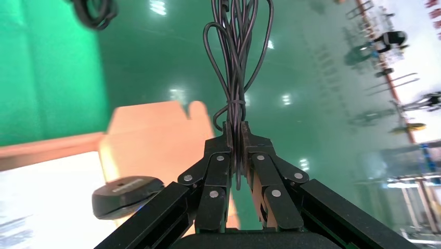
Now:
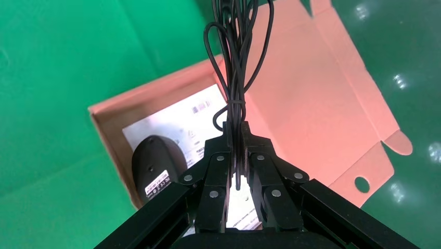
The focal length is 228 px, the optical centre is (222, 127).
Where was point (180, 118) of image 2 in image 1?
[57, 170]
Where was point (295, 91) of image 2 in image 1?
[165, 167]
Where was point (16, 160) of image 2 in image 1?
out of view
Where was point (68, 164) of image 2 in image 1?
out of view
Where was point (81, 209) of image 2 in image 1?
out of view
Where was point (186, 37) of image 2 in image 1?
[91, 103]
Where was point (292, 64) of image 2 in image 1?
[170, 146]
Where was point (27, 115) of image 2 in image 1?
out of view
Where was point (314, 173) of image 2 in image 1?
hidden
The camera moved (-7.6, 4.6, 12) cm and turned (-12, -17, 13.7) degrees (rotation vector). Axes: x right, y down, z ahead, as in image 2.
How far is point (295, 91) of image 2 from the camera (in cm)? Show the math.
In image 1: (165, 167)
Lens distortion: small
Without the rotation = (165, 167) rotated by (12, 17, -13.7) degrees = (239, 122)
Shift in x = 239 - 295 = -56 px
Pixels from centre = 239 - 222 = 17 px
Depth = (focal length × move right - pixels from centre × move ahead) / shift = (228 × (-7.6) - 17 × 12) / (-56) = (-1732.8 - 204) / (-56) = -1936.8 / (-56) = 34.6 cm
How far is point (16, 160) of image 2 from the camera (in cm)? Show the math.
In image 1: out of view, so can't triangulate
Estimated depth ≈ 24.5 cm
